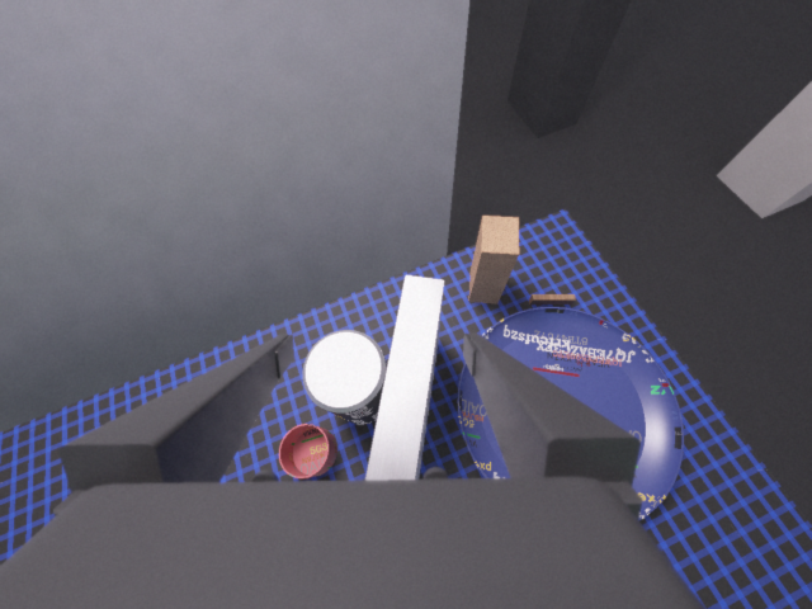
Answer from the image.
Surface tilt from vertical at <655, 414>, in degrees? 59°
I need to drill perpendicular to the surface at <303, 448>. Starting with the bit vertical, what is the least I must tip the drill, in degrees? 0°
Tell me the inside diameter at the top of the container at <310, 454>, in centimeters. 4.7 centimeters
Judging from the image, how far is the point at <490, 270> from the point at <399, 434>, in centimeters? 20.1 centimeters
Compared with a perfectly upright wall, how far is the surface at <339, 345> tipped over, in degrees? 90°
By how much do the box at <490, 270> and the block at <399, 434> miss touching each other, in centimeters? 6.3 centimeters
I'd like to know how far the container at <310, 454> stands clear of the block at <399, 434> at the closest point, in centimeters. 5.9 centimeters
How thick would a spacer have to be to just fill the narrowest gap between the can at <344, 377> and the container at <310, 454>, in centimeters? 2.0 centimeters
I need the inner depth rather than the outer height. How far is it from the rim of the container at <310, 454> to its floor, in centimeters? 3.5 centimeters
